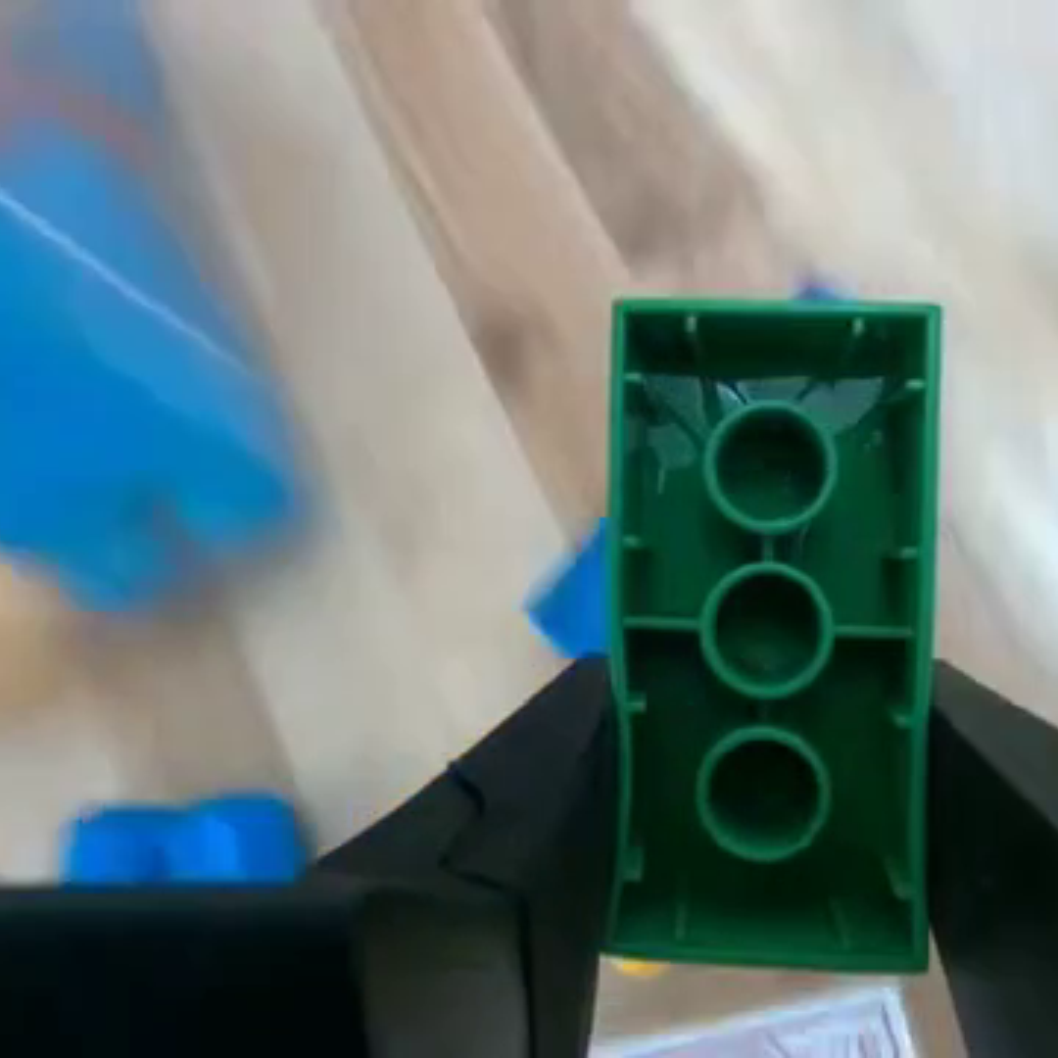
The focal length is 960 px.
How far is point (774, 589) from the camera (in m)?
0.10
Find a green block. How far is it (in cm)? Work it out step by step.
Position in the image: (771, 548)
Endpoints: (765, 963), (777, 305)
Span in the image = sqrt((777 - 765)**2 + (963 - 305)**2) = 658 px
True span ~ 6.5 cm
Distance = focal length * true span / span in the image = 960 * 6.5 / 658 = 9.5 cm
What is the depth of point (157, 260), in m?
0.26
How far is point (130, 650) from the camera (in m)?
0.25
